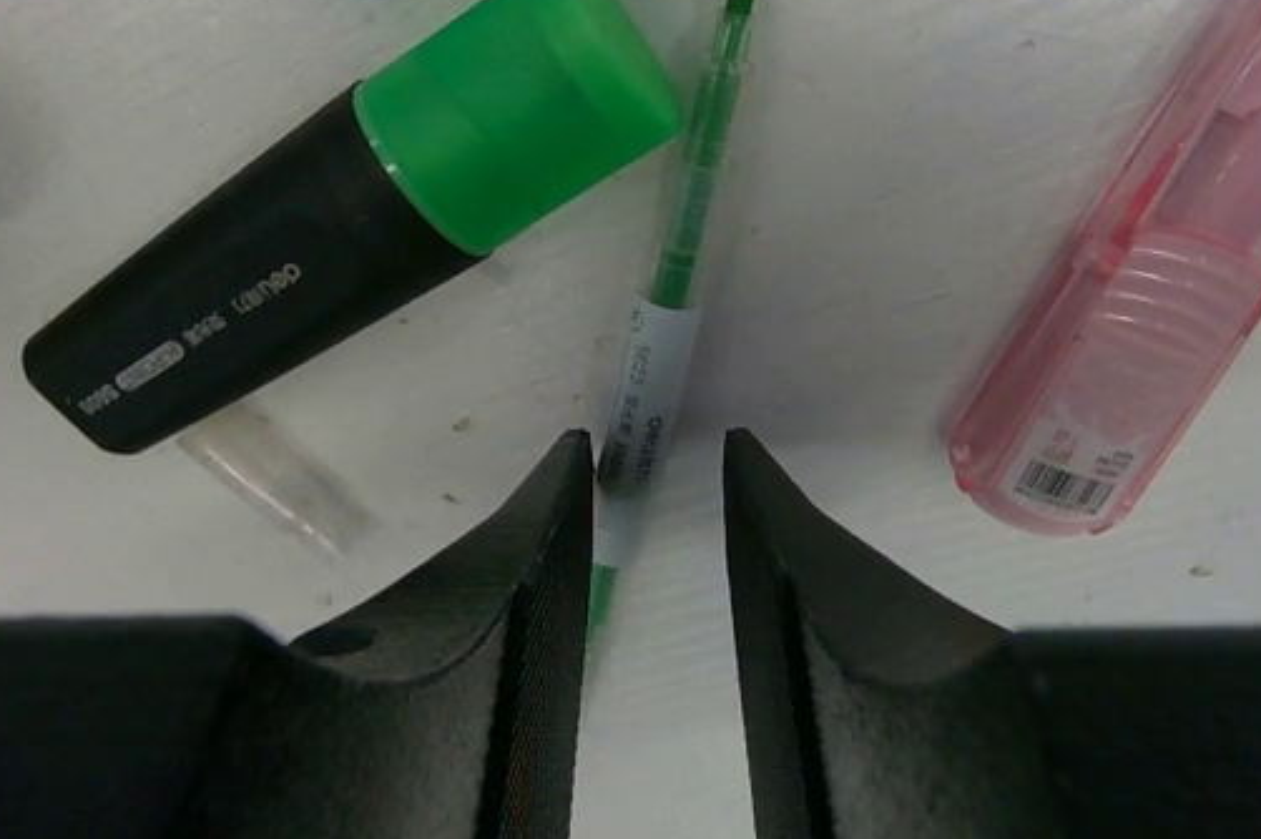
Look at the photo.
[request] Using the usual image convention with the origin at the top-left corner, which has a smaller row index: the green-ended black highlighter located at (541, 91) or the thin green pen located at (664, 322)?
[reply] The green-ended black highlighter.
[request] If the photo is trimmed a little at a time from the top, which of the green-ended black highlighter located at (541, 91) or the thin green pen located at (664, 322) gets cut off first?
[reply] The green-ended black highlighter.
